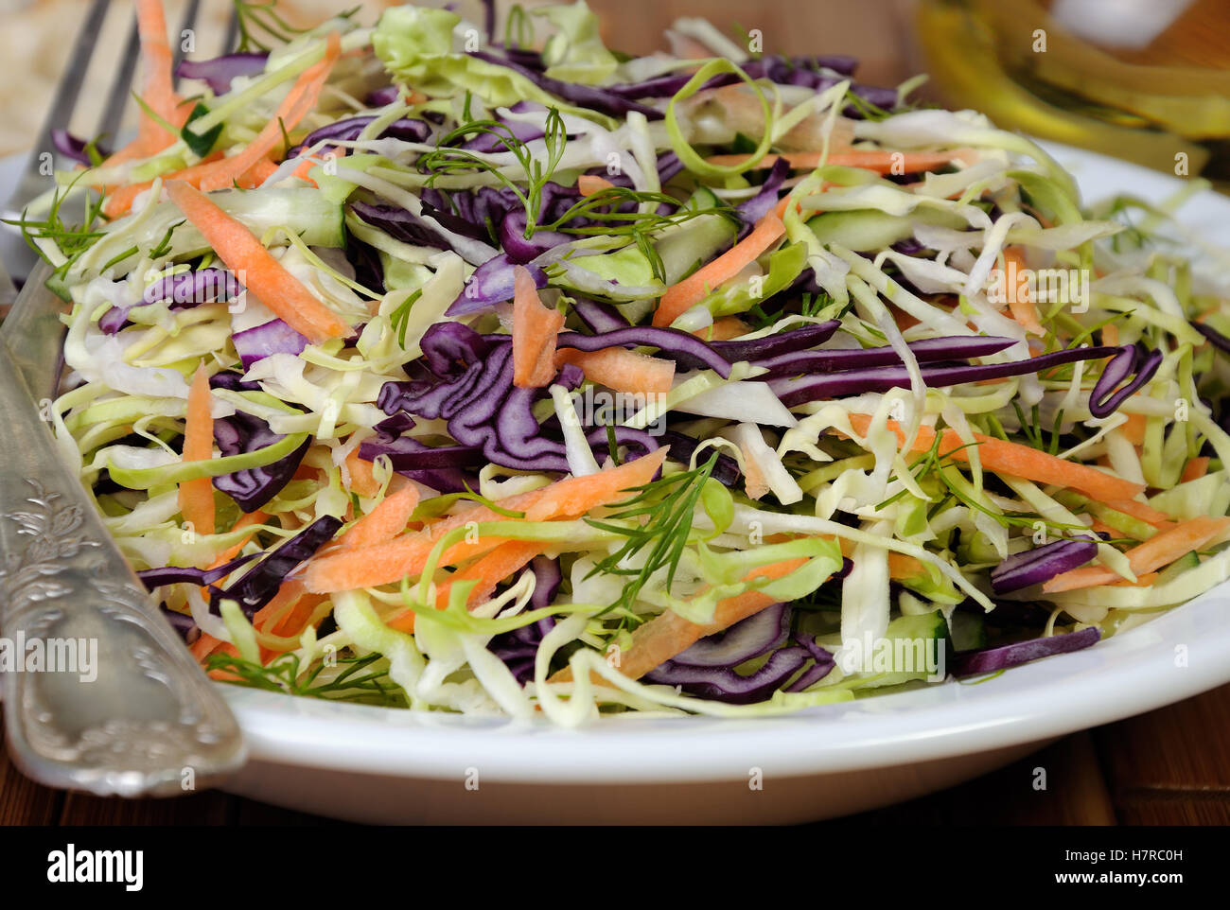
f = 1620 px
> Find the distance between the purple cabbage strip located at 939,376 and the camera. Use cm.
22.7 cm
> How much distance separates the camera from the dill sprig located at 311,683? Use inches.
8.3 in
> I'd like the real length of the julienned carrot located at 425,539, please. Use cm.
4.9 cm
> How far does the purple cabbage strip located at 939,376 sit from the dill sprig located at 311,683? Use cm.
9.5 cm
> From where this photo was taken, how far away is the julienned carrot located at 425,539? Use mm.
209 mm
